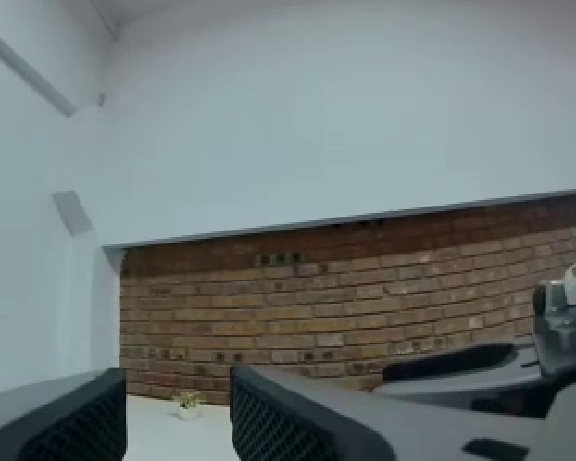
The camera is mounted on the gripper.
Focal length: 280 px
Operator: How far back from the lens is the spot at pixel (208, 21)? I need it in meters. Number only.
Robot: 1.48
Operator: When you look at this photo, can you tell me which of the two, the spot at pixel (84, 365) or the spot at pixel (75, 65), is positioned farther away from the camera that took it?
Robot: spot at pixel (75, 65)
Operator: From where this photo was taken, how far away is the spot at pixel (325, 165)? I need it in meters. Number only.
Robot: 1.18
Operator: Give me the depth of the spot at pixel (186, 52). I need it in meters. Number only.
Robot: 1.40
